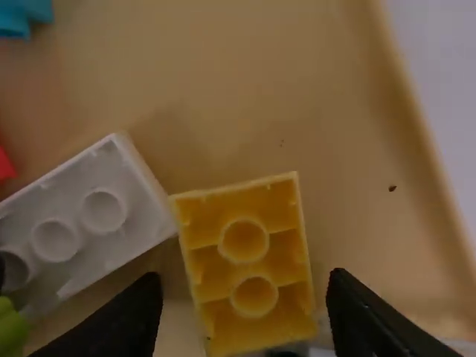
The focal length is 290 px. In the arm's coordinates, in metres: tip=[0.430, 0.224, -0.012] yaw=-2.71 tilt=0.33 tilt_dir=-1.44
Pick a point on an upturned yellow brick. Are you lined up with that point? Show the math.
Upturned yellow brick: at (247, 260)
Spot straight below the gripper: (245, 286)
Offset right in the image ≈ 0.000 m
Offset up in the image ≈ 0.014 m
Image right, in the arm's axes = (cos(yaw), sin(yaw)) = (cos(-2.71), sin(-2.71)) = (-0.908, -0.418)
Image up, in the arm's axes = (-sin(yaw), cos(yaw)) = (0.418, -0.908)
Move = offset right × image right + offset up × image up = 0.000 × (-0.908, -0.418) + 0.014 × (0.418, -0.908) = (0.006, -0.013) m
Goal = tip + move = (0.430, 0.224) + (0.006, -0.013) = (0.436, 0.211) m
Distance to move = √(0.006² + (-0.013)²) = 0.014 m
Lined up (within 0.02 m)? 0.014 < 0.02, so yes
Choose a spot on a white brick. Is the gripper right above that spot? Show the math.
White brick: at (90, 216)
Spot straight below the gripper: (245, 286)
Offset right in the image ≈ -0.044 m
Offset up in the image ≈ 0.027 m
Image right, in the arm's axes = (cos(yaw), sin(yaw)) = (cos(-2.71), sin(-2.71)) = (-0.908, -0.418)
Image up, in the arm's axes = (-sin(yaw), cos(yaw)) = (0.418, -0.908)
Move = offset right × image right + offset up × image up = -0.044 × (-0.908, -0.418) + 0.027 × (0.418, -0.908) = (0.051, -0.006) m
Goal = tip + move = (0.430, 0.224) + (0.051, -0.006) = (0.481, 0.218) m
Distance to move = √(0.051² + (-0.006)²) = 0.051 m
Lined up (within 0.02 m)? 0.051 ≥ 0.02, so no
